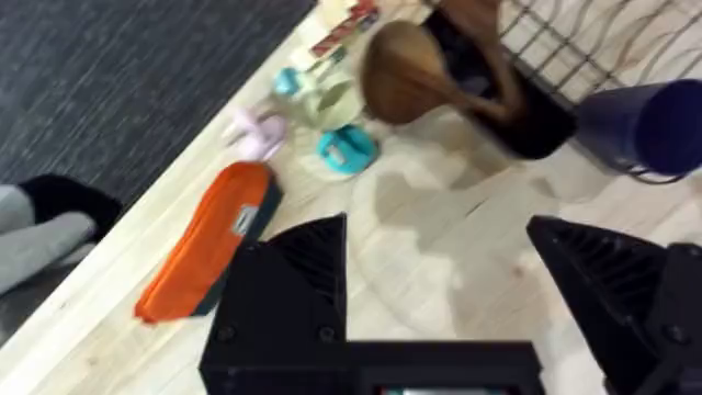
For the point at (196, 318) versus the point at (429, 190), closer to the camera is the point at (429, 190).
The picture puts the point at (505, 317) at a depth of 45 cm.
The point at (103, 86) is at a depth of 173 cm.
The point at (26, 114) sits 183 cm from the camera.
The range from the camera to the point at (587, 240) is 16 cm.
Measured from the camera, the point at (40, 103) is 181 cm away.
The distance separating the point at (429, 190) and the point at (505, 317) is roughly 17 cm.
